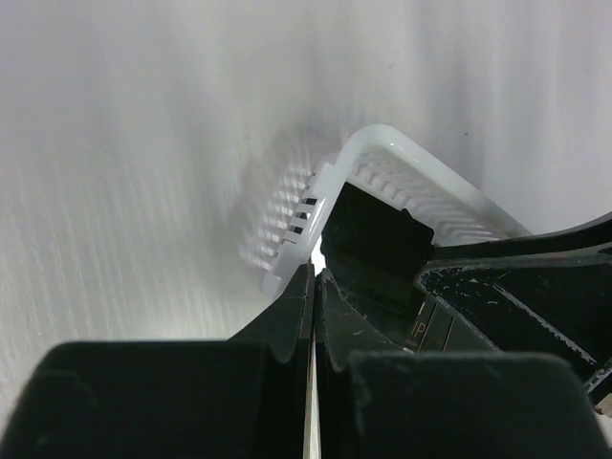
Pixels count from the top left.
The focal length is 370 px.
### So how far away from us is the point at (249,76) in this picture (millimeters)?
Around 167 mm.

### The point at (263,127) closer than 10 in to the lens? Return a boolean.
True

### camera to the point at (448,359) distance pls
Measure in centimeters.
Around 3.3 cm.

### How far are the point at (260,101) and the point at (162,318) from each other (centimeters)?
Around 10.8 cm.

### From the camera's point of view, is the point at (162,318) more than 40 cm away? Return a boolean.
False

